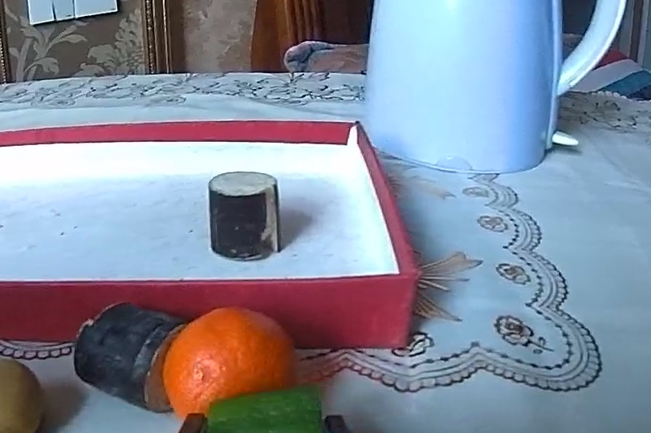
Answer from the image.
Prompt: For my lab report, what is the width of the dark cylinder at (243, 200)?
Response: 0.033 meters

Prompt: What's the camera depth reading for the dark cylinder at (243, 200)?
Response: The dark cylinder at (243, 200) sits about 0.278 meters away.

Prompt: Would you say the red tray at (16, 233) or the white electric kettle at (466, 70) is farther from the camera?
Response: The white electric kettle sits farther back.

